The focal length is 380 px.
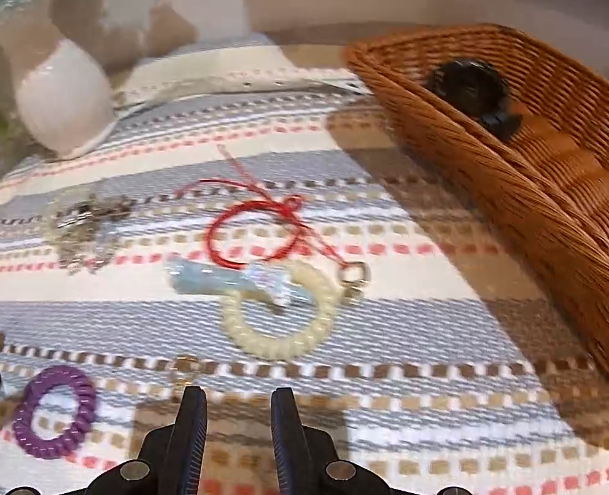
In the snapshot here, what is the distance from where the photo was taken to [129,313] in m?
0.190

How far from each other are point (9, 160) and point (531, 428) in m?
0.541

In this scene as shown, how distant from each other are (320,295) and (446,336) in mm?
64

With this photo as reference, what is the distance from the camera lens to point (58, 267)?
0.223 metres

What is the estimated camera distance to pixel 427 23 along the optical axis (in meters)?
0.330

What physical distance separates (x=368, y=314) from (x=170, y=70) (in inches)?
13.05

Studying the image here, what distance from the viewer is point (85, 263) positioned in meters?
0.221

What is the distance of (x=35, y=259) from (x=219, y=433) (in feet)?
0.667

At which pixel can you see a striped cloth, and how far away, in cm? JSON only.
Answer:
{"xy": [434, 310], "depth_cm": 17.1}

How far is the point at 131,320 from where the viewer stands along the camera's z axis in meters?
0.186

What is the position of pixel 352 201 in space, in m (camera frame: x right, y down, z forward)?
(0.029, -0.028, 0.225)

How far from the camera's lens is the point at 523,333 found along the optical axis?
0.512 ft

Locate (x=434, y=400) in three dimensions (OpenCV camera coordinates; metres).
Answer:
(0.056, 0.061, 0.142)

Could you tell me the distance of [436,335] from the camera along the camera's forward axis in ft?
0.531

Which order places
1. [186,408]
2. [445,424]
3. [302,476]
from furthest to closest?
[445,424] > [186,408] > [302,476]

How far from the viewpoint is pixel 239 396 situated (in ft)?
0.501

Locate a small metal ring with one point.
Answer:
(354, 276)

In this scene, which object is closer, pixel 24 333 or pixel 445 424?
pixel 445 424

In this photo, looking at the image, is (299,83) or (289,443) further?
(299,83)
